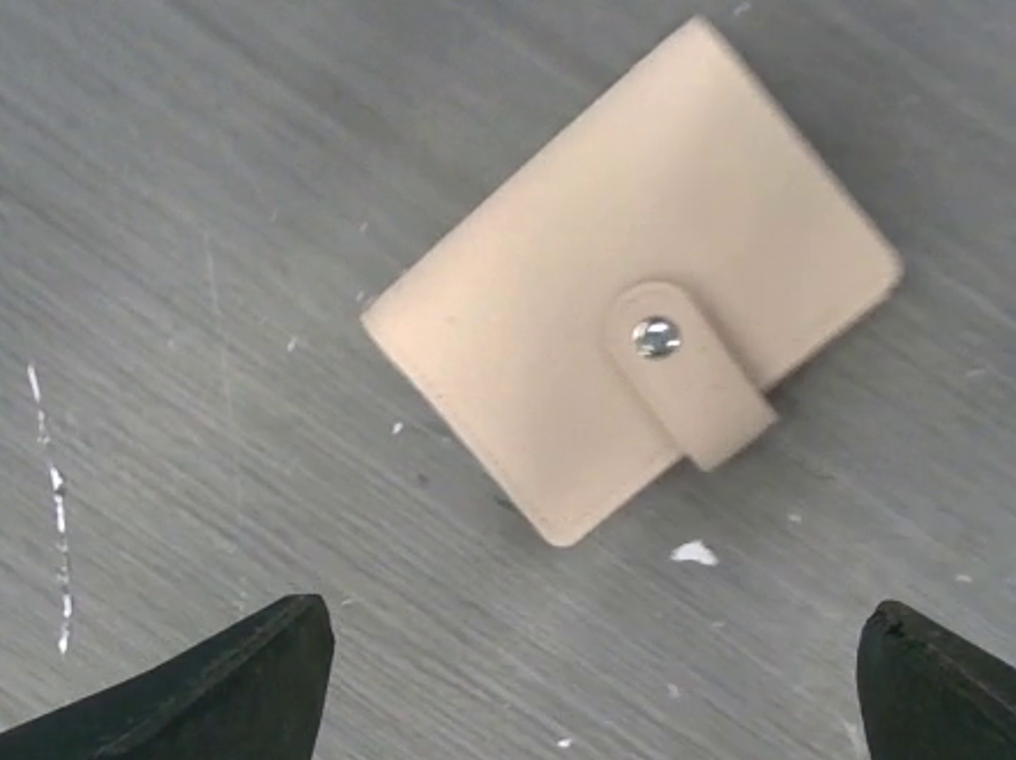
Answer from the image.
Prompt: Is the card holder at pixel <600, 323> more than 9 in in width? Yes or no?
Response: No.

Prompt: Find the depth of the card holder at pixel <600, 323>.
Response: 9.1 in.

